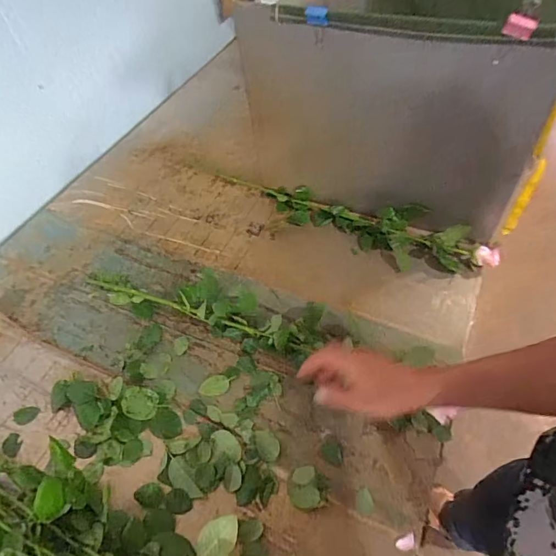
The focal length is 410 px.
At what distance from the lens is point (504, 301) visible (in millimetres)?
1561

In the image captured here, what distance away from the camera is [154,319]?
0.764 metres

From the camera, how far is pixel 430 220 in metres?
0.817

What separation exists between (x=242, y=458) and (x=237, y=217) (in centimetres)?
51.3

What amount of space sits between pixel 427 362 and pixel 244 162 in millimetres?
640

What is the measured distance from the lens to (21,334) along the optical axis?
758 mm

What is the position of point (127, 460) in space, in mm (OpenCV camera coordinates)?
(-227, 276, 613)

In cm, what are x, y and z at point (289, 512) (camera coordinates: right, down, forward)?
(1.6, 31.7, 54.9)

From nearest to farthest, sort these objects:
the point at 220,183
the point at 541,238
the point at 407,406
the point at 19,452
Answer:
1. the point at 407,406
2. the point at 19,452
3. the point at 220,183
4. the point at 541,238

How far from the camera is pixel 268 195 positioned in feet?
3.118

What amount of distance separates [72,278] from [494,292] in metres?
1.478

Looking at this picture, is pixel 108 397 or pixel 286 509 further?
pixel 108 397

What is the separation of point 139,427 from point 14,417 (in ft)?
0.690

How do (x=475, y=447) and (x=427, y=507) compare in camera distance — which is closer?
(x=427, y=507)

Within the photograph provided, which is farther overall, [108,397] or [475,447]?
[475,447]

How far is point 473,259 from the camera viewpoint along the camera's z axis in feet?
2.513

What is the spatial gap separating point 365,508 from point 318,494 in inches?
2.55

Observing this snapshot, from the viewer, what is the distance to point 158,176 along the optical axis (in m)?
1.007

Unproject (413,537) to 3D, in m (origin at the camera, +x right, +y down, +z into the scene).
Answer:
(0.175, 0.335, 0.525)

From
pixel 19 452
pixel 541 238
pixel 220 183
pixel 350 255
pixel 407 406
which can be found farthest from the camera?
pixel 541 238

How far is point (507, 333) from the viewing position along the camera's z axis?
4.905 ft

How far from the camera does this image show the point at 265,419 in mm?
632

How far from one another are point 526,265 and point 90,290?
1580 mm
